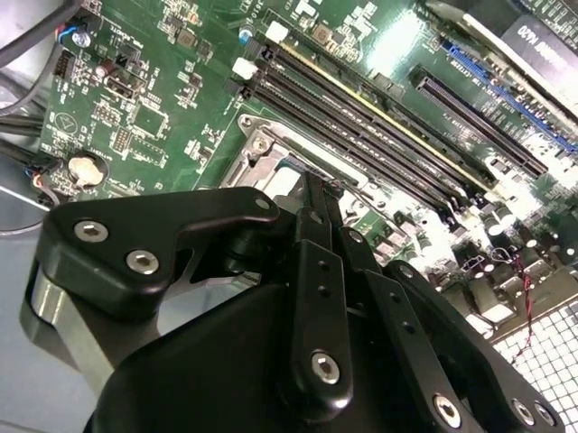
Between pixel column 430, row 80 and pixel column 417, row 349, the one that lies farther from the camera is pixel column 430, row 80.
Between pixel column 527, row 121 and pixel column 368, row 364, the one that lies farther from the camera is pixel column 527, row 121.
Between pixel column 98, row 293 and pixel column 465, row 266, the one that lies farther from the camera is pixel column 465, row 266.
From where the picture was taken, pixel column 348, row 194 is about 0.208 m away.
